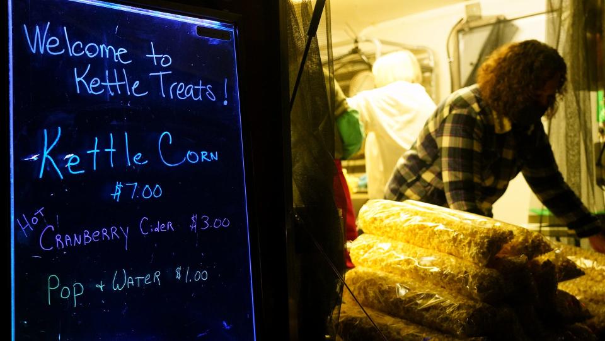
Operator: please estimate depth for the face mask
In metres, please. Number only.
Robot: 2.40
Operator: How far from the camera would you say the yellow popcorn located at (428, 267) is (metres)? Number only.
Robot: 1.82
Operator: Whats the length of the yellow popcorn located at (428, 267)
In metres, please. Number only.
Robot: 0.41
